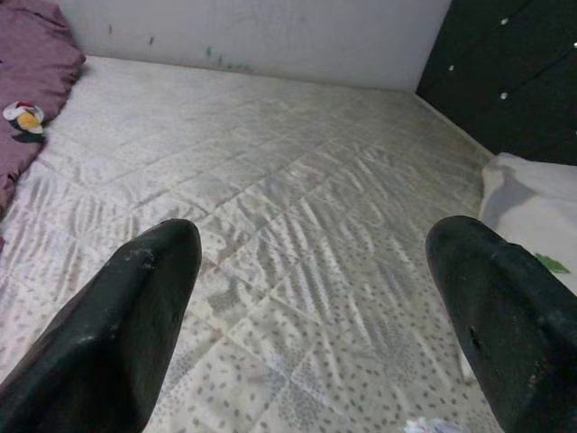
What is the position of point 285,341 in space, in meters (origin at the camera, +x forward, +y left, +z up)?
(0.481, 0.006, -0.163)

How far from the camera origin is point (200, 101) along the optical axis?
3.326ft

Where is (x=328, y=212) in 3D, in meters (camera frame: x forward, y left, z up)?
(0.727, -0.077, 0.010)

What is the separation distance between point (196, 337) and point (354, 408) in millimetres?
210

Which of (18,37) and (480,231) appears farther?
(18,37)

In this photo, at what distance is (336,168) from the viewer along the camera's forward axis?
875mm

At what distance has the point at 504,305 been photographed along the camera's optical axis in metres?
0.067

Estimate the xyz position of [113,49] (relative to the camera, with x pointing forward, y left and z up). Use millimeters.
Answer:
(1137, 553, 528)

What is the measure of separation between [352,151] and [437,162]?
255 millimetres

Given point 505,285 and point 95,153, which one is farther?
point 95,153

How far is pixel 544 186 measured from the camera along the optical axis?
68.1cm

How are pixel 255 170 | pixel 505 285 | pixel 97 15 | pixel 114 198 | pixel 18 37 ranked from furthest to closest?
pixel 97 15, pixel 18 37, pixel 255 170, pixel 114 198, pixel 505 285

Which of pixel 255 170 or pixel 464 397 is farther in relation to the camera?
pixel 255 170

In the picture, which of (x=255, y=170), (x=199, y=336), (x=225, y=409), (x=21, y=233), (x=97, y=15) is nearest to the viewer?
(x=225, y=409)

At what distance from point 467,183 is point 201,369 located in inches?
32.26

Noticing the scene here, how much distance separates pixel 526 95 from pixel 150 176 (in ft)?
3.411

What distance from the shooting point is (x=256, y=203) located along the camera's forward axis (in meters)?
0.703

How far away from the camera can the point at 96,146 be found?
0.746 metres

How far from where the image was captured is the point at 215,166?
2.546ft

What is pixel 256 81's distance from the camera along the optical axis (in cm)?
122.5

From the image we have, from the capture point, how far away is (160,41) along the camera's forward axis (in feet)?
3.805

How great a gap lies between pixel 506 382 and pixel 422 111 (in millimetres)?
1392

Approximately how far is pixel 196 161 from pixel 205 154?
0.125 feet
